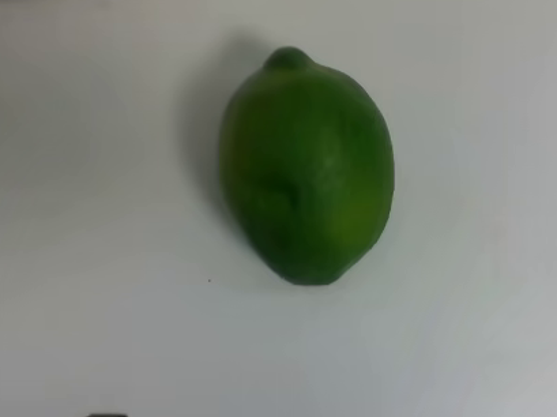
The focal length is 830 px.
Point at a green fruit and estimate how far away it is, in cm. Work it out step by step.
Pixel: (307, 153)
Endpoints: (234, 95), (378, 239)
Apparent span = sqrt((378 - 234)^2 + (239 - 95)^2) = 204 px
Physical span ≈ 7.4 cm
Distance from the camera = focal length * physical span / apparent span = 830 * 7.4 / 204 = 30.1 cm
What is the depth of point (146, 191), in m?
0.339
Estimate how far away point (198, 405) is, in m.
0.343
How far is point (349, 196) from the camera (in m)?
0.293
